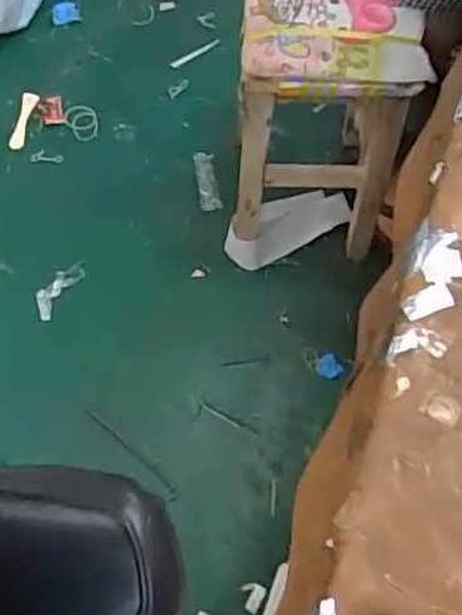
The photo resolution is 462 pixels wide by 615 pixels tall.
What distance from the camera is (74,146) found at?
4.905ft

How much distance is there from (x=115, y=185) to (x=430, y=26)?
0.711 meters

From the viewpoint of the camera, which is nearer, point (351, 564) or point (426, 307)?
point (351, 564)

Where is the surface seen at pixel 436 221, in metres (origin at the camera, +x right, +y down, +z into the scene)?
(0.178, -0.075, 0.629)

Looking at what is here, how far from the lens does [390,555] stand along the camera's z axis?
52.5cm

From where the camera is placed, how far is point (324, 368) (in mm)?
1291

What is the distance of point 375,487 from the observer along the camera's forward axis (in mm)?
544

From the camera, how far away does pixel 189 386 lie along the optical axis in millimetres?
1290

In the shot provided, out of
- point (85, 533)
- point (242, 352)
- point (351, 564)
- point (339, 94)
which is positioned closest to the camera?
point (85, 533)

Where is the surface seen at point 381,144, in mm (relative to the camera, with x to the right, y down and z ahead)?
(227, -248, 1084)

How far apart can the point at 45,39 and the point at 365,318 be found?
1235 millimetres

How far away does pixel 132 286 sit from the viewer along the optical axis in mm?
1359

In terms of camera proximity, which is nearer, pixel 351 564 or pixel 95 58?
pixel 351 564

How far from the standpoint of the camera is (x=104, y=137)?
59.34 inches

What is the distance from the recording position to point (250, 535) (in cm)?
118.4

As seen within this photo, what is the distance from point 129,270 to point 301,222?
1.121ft

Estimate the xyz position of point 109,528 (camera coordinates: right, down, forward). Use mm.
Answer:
(-43, 77, 259)

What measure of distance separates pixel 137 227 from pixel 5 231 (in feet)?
0.889

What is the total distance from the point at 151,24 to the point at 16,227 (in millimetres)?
593

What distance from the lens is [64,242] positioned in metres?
1.386

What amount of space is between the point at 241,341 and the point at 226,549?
35.2 centimetres

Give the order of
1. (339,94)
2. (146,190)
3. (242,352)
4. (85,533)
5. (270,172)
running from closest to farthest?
(85,533) < (339,94) < (270,172) < (242,352) < (146,190)

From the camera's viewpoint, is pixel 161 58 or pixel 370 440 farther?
pixel 161 58
